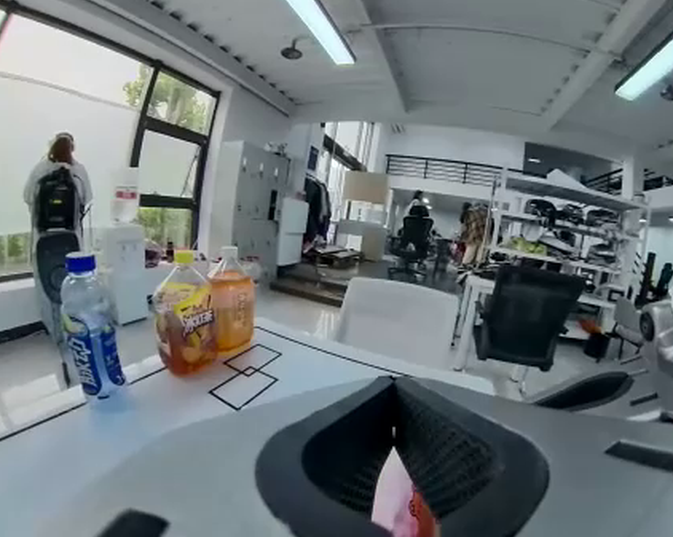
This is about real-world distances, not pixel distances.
what is distance between the spot at <214, 74> and the spot at <313, 258>
No need to be exact. Tell me briefly. -> roughly 3.1 meters
quick q: the spot at <214, 74> farther from cam than the spot at <318, 227>? Reply YES or NO. -> NO
Say which is nearer to the lens: the spot at <512, 268> or the spot at <300, 117>. Tell me briefly. -> The spot at <512, 268>, I think.
